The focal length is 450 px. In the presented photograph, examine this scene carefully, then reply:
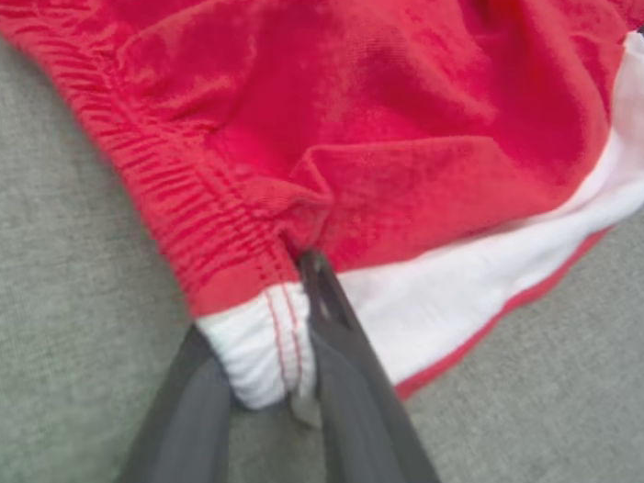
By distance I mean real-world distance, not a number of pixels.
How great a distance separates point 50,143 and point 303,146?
5.9cm

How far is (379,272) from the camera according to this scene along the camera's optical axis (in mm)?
104

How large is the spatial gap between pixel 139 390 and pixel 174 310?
0.017 m

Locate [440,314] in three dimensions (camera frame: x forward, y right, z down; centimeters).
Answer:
(10.5, 2.7, 1.6)

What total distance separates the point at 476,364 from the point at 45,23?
0.443 feet

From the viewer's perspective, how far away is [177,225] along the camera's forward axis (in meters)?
0.088

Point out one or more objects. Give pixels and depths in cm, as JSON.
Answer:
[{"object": "garment", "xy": [343, 73], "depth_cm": 11.0}]

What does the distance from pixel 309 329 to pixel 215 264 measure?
22 mm

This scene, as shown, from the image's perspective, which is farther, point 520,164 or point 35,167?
point 520,164

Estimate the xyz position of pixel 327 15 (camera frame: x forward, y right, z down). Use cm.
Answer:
(10.7, 0.1, -5.4)

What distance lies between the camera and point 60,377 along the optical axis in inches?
3.11

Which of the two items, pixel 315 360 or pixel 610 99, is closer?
pixel 315 360

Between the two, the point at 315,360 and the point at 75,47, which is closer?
the point at 315,360

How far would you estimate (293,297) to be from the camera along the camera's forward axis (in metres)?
0.085

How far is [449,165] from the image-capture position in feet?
0.374

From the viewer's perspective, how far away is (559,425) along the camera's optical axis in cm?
11.3

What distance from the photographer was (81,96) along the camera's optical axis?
9.6cm

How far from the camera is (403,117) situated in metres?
0.124
